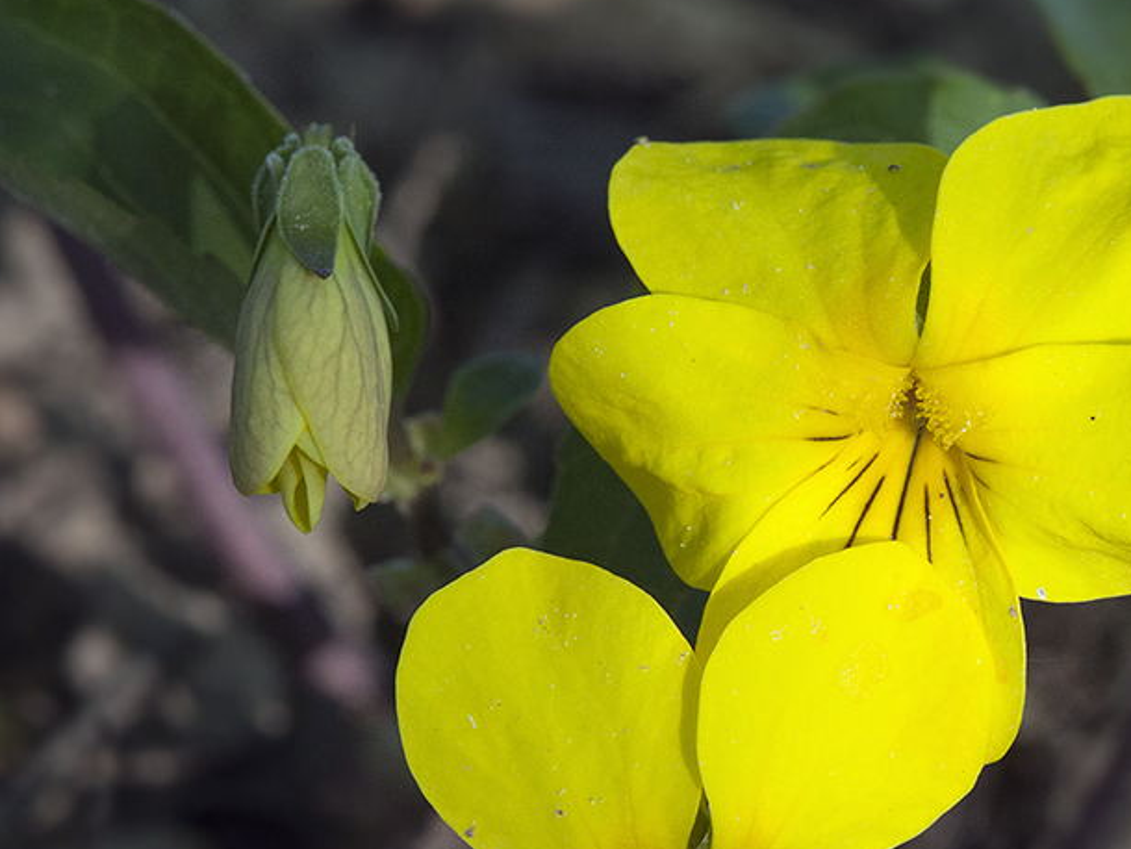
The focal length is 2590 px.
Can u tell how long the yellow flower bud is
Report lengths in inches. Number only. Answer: 0.4
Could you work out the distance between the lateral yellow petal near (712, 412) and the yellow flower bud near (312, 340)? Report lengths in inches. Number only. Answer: 0.4
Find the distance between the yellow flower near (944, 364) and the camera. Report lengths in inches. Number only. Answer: 2.8
